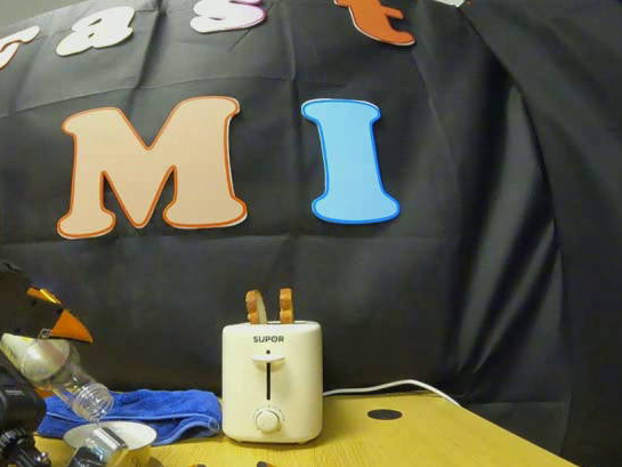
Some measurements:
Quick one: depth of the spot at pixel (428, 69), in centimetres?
74.8 cm

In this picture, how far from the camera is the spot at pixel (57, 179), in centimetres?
61.6 cm

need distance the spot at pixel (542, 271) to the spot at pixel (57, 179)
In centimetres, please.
97.6 cm

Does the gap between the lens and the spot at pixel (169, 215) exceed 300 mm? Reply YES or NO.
YES

